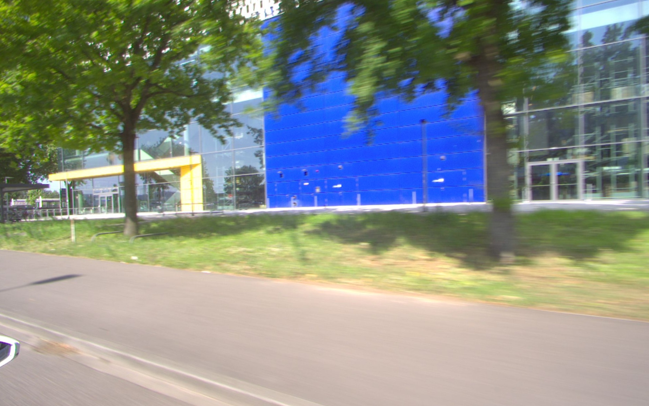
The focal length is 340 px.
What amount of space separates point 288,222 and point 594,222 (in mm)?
9425

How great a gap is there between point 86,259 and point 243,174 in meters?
21.7

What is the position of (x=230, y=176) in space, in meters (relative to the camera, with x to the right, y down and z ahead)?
(-8.46, -2.25, 30.88)

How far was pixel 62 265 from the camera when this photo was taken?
814cm

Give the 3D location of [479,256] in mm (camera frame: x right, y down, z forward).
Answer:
(3123, 1042, 6921)

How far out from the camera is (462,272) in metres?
6.17

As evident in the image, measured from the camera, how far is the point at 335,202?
26.1m

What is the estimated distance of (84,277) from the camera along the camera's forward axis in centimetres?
677

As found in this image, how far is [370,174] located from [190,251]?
17.6 m

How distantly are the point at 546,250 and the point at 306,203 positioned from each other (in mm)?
20851

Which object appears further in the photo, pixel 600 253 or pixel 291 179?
pixel 291 179

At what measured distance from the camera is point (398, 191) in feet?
78.5

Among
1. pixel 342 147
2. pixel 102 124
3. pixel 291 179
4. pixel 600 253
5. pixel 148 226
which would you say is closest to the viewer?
pixel 600 253

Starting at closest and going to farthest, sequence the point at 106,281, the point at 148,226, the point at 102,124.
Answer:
1. the point at 106,281
2. the point at 102,124
3. the point at 148,226

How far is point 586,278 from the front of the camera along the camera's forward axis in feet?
18.3

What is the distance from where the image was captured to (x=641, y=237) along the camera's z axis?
762cm

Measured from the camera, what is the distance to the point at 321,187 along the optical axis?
26.7 meters

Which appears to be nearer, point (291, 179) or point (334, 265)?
point (334, 265)

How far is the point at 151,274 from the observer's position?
22.6 ft

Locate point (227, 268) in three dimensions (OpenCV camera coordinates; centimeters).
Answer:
(-194, 127, 689)

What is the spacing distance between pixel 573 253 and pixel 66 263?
1153 centimetres

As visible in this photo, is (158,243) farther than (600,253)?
Yes

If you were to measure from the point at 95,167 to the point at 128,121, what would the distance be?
34.6 meters
